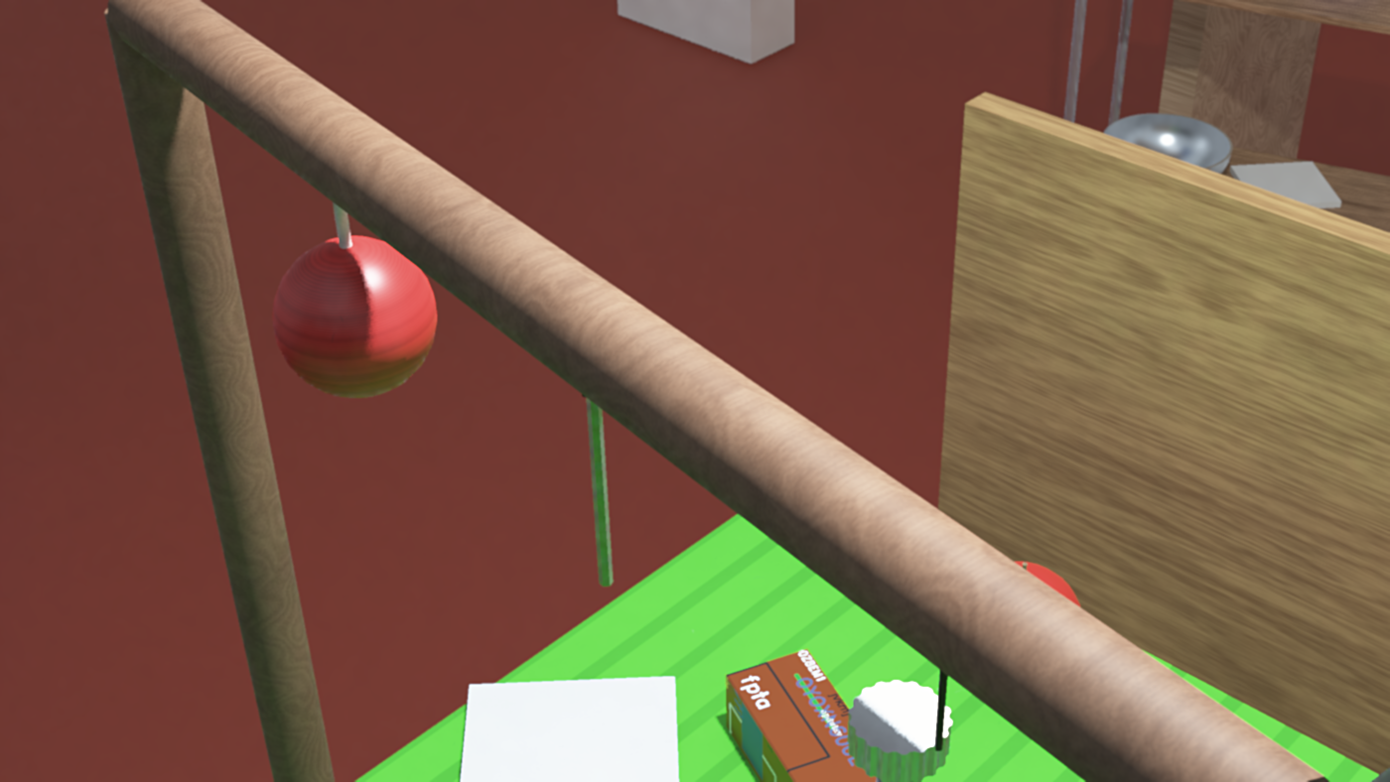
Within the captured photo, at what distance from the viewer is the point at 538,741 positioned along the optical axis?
0.90 meters

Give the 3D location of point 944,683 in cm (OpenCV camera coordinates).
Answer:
(4.4, 5.2, 32.7)

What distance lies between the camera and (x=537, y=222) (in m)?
2.89

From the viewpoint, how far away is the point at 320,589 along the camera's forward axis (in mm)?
2182

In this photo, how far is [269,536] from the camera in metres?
0.64

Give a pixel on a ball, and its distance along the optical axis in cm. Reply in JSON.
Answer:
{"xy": [354, 318], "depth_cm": 46.8}

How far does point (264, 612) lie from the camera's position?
65.2 centimetres

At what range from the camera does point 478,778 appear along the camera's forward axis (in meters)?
0.88

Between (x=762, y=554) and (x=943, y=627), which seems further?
(x=762, y=554)

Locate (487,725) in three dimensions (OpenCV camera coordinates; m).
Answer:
(-0.102, 0.166, 0.911)

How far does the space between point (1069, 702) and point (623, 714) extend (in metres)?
0.65

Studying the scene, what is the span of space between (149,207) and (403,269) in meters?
0.13

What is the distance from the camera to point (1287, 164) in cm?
234.5

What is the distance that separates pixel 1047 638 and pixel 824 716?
592 mm

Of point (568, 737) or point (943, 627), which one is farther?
point (568, 737)

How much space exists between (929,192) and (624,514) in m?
0.93

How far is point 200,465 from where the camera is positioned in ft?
7.84

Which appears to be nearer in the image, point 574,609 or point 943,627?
point 943,627
